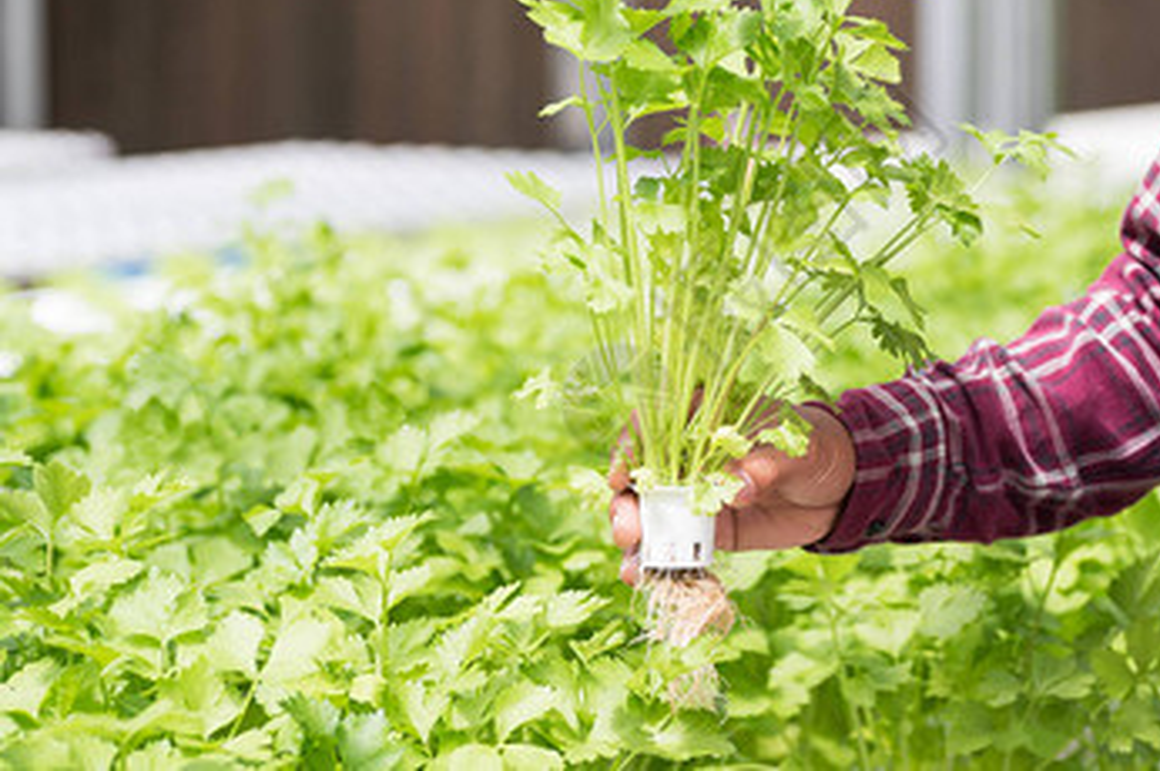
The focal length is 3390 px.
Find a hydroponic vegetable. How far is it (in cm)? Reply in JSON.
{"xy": [735, 202], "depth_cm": 158.1}
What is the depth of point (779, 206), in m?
1.595
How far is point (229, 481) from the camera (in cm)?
199.5
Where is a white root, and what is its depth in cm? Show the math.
Location: (688, 625)
Edge pixels: (678, 571), (699, 705)
Size in pixels = √((699 - 678)² + (705 - 571)²) = 136 px
Physical size ≈ 6.3 cm
Distance from the camera = focal length · physical size / size in pixels = 3390 · 6.3 / 136 = 157.0 cm
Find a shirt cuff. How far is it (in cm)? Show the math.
Location: (866, 481)
Edge pixels: (863, 544), (870, 397)
Size in pixels = √((870 - 863)² + (544 - 397)²) = 147 px
Physical size ≈ 7.4 cm
Distance from the camera = focal length · physical size / size in pixels = 3390 · 7.4 / 147 = 170.7 cm
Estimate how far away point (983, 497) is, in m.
1.748
